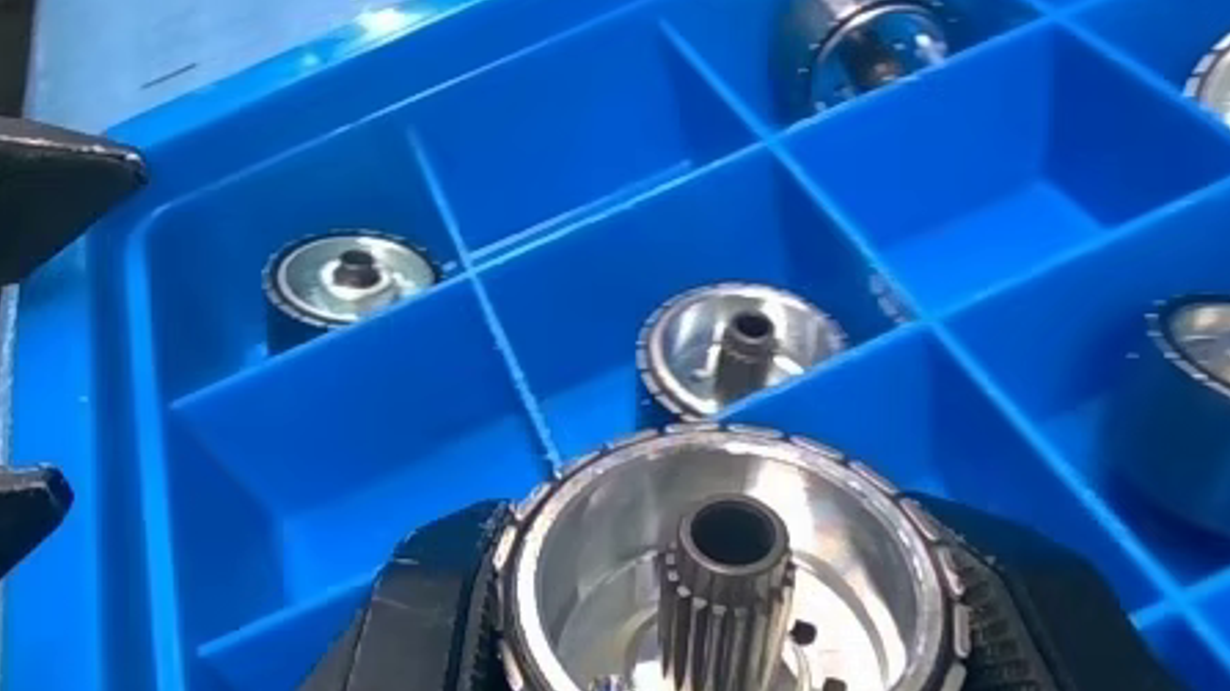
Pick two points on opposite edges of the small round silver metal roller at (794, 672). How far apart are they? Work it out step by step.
True span ≈ 3.2 cm
Edges: (509, 686), (960, 664)
Span in the image = √((960 - 509)² + (686 - 664)²) = 452 px
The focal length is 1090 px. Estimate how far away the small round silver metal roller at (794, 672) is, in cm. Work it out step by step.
Distance from the camera = focal length · true span / span in the image = 1090 · 3.2 / 452 = 7.7 cm
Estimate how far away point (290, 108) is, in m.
0.20
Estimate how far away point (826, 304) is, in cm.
18.2
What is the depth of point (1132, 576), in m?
0.12
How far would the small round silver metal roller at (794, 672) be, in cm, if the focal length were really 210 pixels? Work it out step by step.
Distance from the camera = focal length · true span / span in the image = 210 · 3.2 / 452 = 1.5 cm
